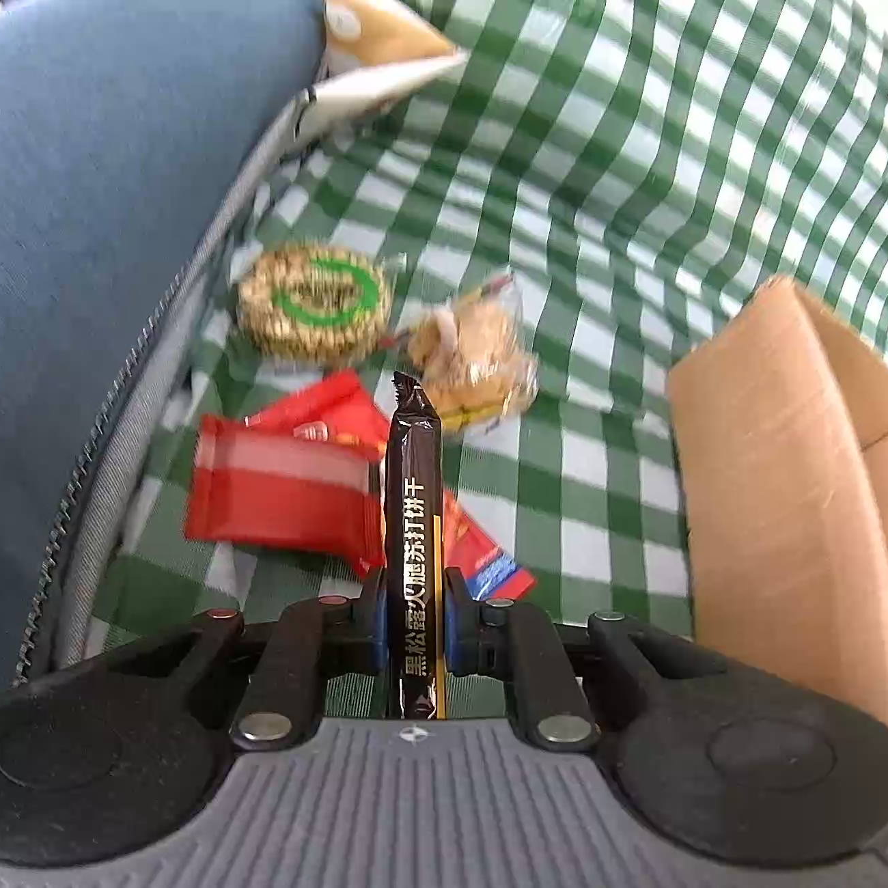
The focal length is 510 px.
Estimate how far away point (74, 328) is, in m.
0.13
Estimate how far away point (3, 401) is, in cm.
10.1
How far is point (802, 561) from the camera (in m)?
0.20
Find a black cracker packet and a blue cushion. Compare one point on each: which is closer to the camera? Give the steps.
Black cracker packet: pixel (412, 539), depth ≈ 13.5 cm
Blue cushion: pixel (35, 272), depth ≈ 10.3 cm
Comparison: 10.3 < 13.5
Closer to the camera: blue cushion
